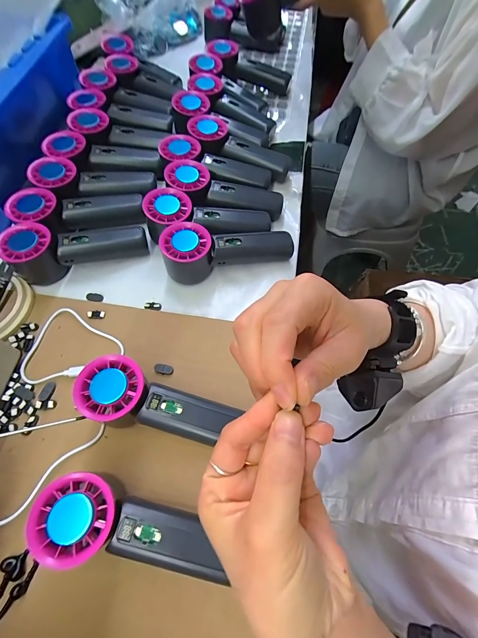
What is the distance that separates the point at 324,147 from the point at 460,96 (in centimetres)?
30.2

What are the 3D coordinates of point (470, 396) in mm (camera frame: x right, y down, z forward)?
(173, 58, 225)

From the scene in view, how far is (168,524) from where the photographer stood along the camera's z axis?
232mm

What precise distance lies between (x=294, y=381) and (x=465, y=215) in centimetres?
164.1

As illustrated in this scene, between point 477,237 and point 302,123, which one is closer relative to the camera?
point 302,123

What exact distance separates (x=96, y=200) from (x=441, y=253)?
133.5cm

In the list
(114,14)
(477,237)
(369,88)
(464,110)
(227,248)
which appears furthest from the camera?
(477,237)

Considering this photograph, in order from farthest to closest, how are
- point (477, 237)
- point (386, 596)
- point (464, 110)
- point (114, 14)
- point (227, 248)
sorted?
point (477, 237) > point (114, 14) > point (464, 110) > point (227, 248) > point (386, 596)

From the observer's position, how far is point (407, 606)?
22.5cm

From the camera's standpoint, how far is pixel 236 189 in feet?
1.33

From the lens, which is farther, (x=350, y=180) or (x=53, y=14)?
(x=350, y=180)

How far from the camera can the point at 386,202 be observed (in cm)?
67.0

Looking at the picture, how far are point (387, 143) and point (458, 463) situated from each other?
1.640ft

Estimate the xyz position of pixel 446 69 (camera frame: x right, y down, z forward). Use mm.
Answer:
(297, -356, 431)

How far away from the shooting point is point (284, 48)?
2.050 feet

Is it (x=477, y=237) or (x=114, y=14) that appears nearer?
(x=114, y=14)

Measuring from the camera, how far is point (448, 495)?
0.21m

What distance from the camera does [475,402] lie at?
0.717ft

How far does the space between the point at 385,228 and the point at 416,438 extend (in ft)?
1.99

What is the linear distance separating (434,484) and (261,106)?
1.813ft

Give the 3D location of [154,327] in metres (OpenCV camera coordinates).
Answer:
(-0.092, 0.010, 0.326)

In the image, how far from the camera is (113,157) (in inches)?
16.73

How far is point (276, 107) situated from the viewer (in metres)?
0.55
